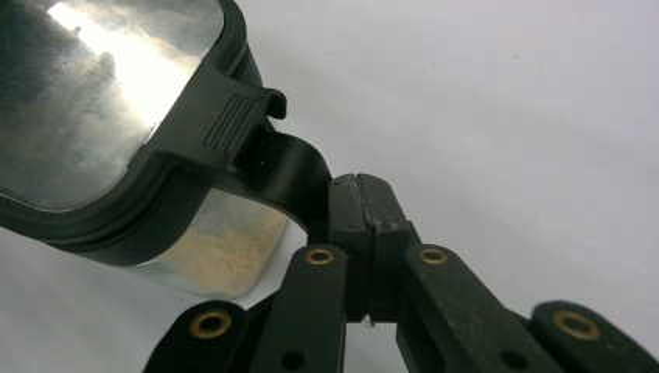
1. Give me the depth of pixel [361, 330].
12.9 centimetres
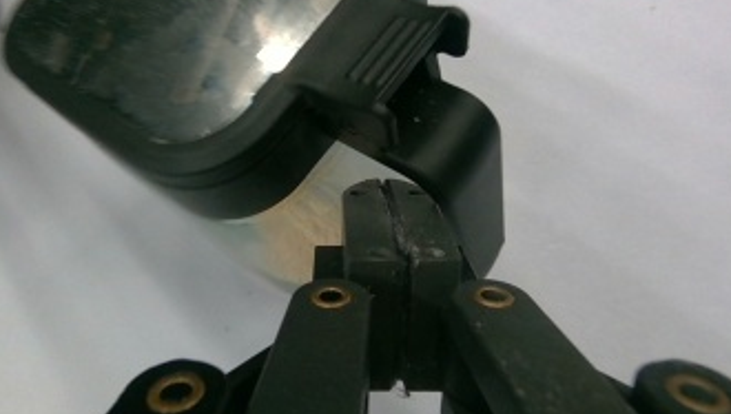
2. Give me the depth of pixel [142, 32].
9.2 centimetres
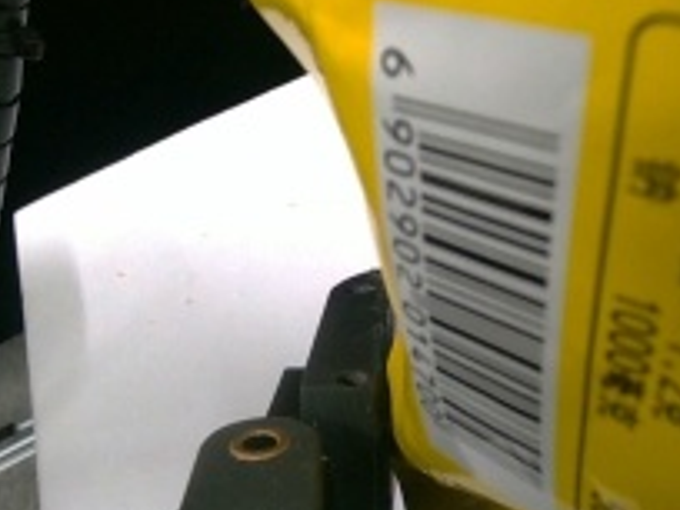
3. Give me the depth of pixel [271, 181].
34.3 centimetres
